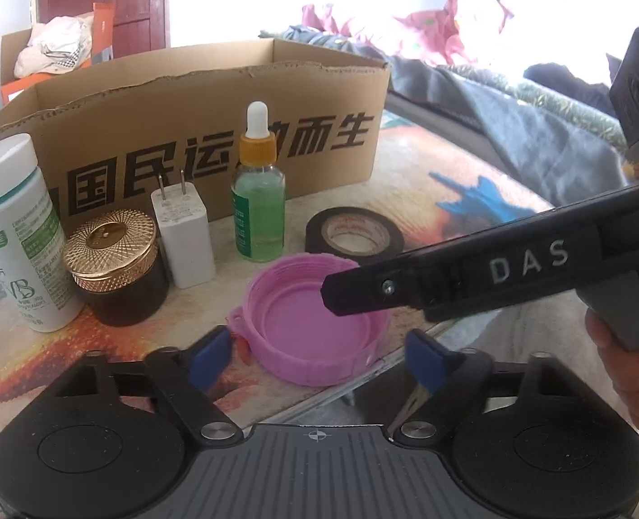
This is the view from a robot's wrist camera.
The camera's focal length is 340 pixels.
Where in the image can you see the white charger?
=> [184, 238]
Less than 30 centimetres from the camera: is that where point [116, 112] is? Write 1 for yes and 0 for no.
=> 1
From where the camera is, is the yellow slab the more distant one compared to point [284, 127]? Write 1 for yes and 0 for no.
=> I can't spot any yellow slab.
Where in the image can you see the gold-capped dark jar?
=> [116, 268]
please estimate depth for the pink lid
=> About 16.2 centimetres.
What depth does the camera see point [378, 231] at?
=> I'd say 21.6 centimetres.
